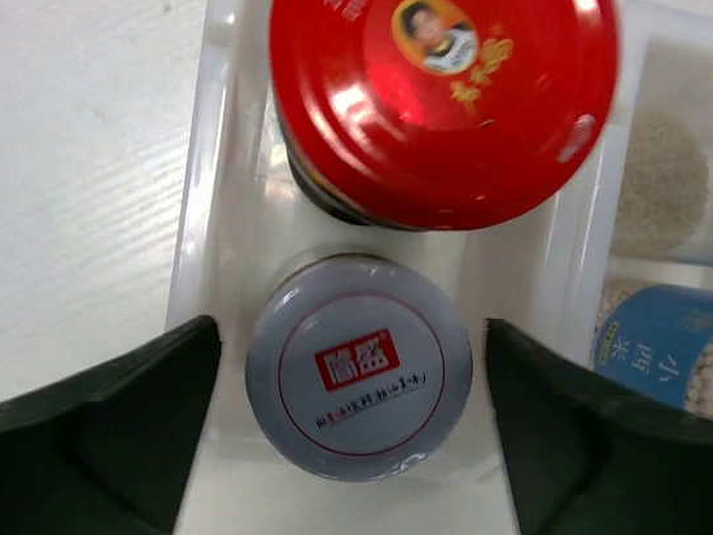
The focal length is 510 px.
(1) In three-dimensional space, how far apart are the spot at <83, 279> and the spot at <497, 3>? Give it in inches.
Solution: ~7.9 in
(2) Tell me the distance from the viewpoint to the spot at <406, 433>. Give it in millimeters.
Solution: ~135 mm
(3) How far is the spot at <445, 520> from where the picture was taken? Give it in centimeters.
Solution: ~24.5 cm
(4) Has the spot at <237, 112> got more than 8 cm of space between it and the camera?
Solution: yes
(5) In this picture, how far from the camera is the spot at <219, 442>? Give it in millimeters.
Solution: ~231 mm
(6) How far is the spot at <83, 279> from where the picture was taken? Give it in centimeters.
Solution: ~22.0 cm
